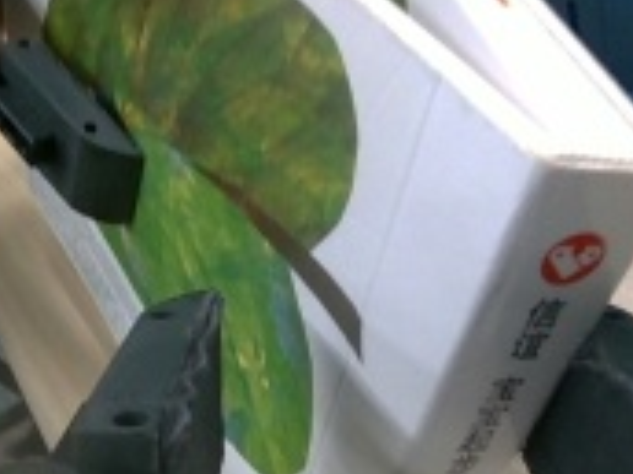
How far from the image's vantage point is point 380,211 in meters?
0.085

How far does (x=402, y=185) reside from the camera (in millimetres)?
81

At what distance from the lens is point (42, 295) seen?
28.4cm

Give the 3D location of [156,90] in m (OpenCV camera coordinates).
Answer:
(-0.031, -0.028, 0.158)

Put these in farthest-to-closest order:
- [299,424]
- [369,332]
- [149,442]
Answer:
[299,424], [369,332], [149,442]

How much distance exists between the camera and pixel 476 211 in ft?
0.239

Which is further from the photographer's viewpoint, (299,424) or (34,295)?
(34,295)

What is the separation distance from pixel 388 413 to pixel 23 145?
120 mm

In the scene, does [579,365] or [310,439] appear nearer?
[579,365]

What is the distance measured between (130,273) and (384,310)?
0.380ft

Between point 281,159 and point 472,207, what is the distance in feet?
0.113

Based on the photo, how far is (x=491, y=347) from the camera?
7.9cm

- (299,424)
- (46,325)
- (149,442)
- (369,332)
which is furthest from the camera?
(46,325)

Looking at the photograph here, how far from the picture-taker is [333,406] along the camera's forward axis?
0.098m

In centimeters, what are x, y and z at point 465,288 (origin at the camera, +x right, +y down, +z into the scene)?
(1.4, 0.5, 7.6)

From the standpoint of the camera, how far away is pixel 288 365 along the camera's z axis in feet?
0.365

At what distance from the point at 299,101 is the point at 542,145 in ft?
0.118

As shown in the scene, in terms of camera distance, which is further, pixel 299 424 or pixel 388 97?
pixel 299 424

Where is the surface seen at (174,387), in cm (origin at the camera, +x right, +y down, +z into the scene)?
(-1.3, 1.4, 7.5)

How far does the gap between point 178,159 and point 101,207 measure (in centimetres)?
3.2

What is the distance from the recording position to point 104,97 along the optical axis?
18.0 cm

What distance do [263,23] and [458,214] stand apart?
0.041m

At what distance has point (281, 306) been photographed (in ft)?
0.357
